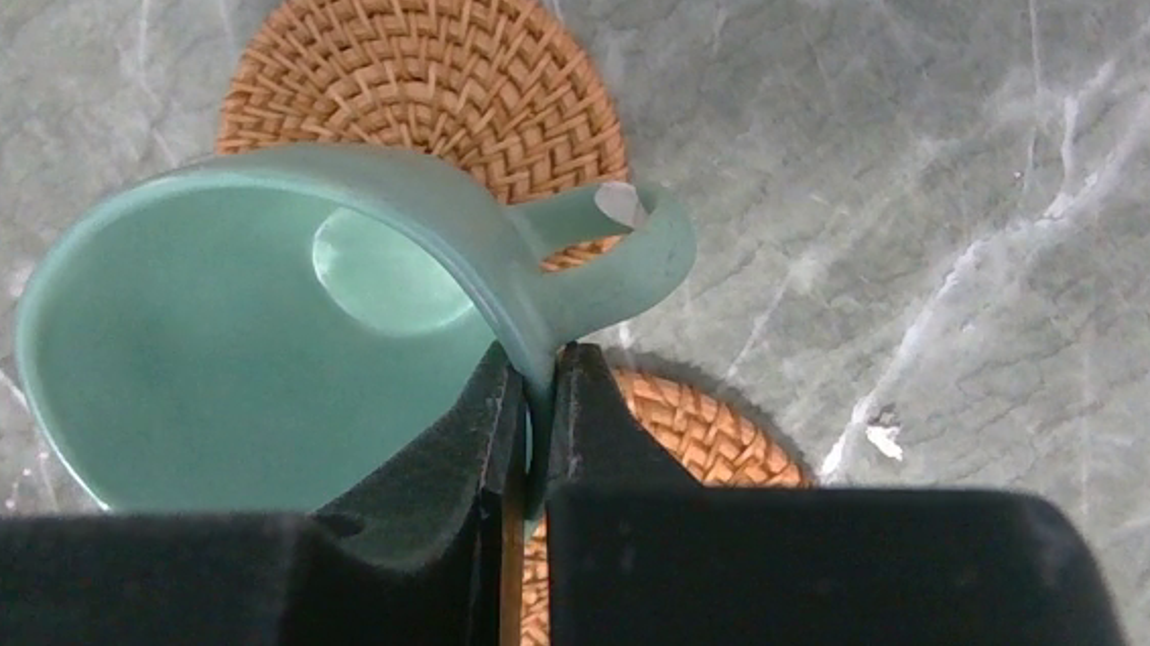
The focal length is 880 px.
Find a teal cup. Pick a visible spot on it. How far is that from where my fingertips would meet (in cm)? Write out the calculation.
Where the fingertips would meet: at (552, 358), depth ≈ 14.9 cm
Teal cup: at (269, 307), depth ≈ 17.5 cm
Ahead = object depth − fingertip depth = 17.5 − 14.9 = 2.6 cm
Right of the fingertips ≈ -5.7 cm
Down from the fingertips ≈ -0.7 cm
Total distance = √(ahead² + right² + down²) = √(2.6² + (-5.7)² + (-0.7)²) = 6.3 cm
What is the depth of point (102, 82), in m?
0.213
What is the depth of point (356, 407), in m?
0.180
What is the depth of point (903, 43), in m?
0.176
